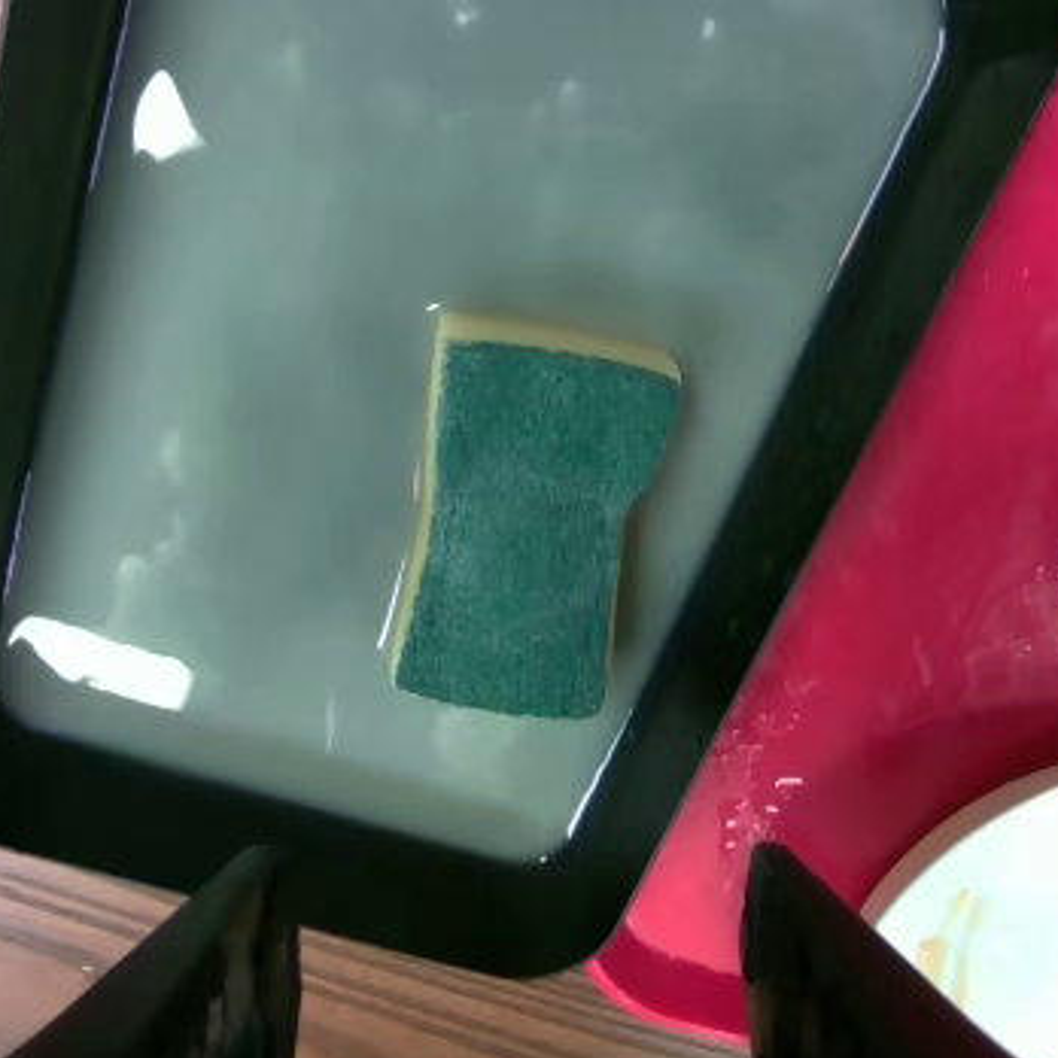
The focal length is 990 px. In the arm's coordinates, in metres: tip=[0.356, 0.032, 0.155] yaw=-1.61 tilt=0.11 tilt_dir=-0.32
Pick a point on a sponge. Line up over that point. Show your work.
Sponge: pixel (551, 421)
Spot straight below the gripper: (499, 489)
Gap right in the image ≈ 0.011 m
Gap up in the image ≈ 0.015 m
Image right, in the arm's axes = (cos(yaw), sin(yaw)) = (cos(-1.61), sin(-1.61)) = (-0.039, -0.999)
Image up, in the arm's axes = (-sin(yaw), cos(yaw)) = (0.999, -0.039)
Move = gap right * image right + gap up * image up = 0.011 * (-0.039, -0.999) + 0.015 * (0.999, -0.039) = (0.015, -0.012) m
New position = tip + move = (0.356, 0.032) + (0.015, -0.012) = (0.371, 0.020) m
Distance to move = sqrt(0.015^2 + (-0.012)^2) = 0.019 m
Lined up already (within 0.02 m)? 0.019 < 0.02, so yes
